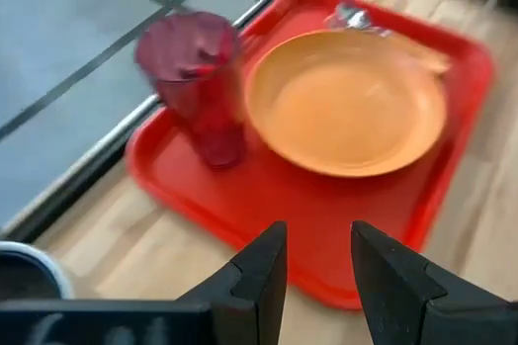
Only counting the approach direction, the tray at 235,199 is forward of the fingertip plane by 244 millimetres.
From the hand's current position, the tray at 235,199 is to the left.
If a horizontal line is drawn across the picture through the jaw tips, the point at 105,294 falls below it.
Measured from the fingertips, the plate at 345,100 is 363 millimetres away.
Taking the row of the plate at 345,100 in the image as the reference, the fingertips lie below it.
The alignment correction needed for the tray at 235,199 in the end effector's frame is 78 millimetres left and 91 millimetres down.
